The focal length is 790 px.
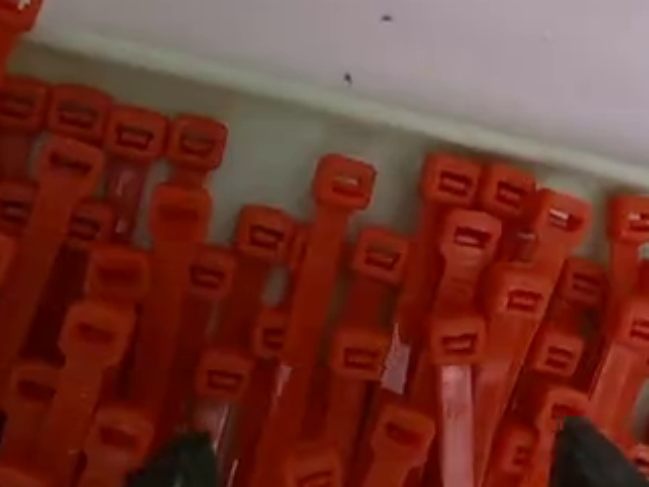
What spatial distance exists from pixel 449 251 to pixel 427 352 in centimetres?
1.7

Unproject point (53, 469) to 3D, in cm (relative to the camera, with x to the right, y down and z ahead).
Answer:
(-4.0, 3.4, 12.4)

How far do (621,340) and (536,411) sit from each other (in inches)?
0.76

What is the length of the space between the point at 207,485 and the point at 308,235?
0.174 ft

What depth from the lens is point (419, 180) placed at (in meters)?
0.138

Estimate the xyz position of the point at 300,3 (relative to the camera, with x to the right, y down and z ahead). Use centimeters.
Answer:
(-0.4, -4.3, 13.8)

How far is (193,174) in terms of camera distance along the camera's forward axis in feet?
0.436

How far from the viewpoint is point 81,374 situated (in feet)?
0.400

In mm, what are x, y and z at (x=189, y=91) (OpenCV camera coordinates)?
(-22, -25, 131)

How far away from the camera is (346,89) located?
14.2cm

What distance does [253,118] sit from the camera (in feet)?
0.441

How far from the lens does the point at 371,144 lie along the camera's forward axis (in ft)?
0.449

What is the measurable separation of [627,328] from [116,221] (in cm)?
8.8

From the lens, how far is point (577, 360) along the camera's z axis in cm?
13.8

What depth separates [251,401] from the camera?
0.445 feet

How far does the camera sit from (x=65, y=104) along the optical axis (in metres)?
0.126

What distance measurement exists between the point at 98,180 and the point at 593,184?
0.087 meters
